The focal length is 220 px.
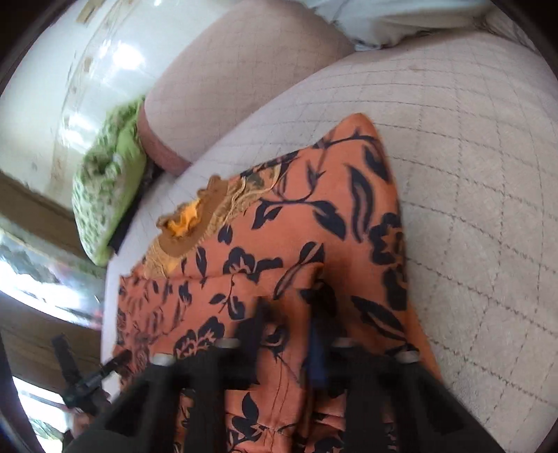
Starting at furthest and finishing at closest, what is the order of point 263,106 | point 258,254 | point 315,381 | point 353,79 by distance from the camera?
1. point 263,106
2. point 353,79
3. point 258,254
4. point 315,381

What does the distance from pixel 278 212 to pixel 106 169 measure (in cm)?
46.7

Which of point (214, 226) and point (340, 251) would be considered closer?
point (340, 251)

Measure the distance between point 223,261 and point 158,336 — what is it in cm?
13.4

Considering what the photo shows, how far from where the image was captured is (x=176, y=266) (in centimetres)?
24.2

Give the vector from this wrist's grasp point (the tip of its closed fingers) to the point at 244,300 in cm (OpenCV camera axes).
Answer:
(-2.8, 0.2, 1.4)

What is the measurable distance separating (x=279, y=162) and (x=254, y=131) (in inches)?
6.27

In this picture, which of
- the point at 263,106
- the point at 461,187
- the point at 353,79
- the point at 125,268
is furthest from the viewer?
the point at 125,268

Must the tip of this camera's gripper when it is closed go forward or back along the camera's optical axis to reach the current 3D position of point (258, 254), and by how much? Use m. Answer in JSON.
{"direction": "forward", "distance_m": 0.034}

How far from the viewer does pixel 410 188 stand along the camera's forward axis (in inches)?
4.98

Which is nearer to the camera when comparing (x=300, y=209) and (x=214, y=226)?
(x=300, y=209)

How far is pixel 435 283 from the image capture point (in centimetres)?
9.8

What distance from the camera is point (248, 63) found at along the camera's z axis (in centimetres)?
27.6

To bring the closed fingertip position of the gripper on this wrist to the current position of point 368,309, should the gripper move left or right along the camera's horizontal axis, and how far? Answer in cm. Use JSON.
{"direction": "right", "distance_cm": 4.4}

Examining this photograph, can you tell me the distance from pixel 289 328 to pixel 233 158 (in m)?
0.273

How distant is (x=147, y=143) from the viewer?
403 mm

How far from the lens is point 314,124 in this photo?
0.212m

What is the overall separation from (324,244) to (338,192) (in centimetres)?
3.5

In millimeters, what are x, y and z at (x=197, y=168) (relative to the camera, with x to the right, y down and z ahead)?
(-172, -153, 387)

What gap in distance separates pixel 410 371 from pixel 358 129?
14.5 cm

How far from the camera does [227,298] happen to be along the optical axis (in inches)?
6.14

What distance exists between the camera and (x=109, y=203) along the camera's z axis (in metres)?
0.392

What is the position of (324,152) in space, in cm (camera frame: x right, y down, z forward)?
(3.0, -6.8, 14.6)

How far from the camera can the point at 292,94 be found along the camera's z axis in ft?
0.934

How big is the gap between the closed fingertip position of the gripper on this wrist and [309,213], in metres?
0.061

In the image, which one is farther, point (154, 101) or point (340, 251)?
point (154, 101)

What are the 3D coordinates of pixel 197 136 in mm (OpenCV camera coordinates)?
(-183, -233, 390)
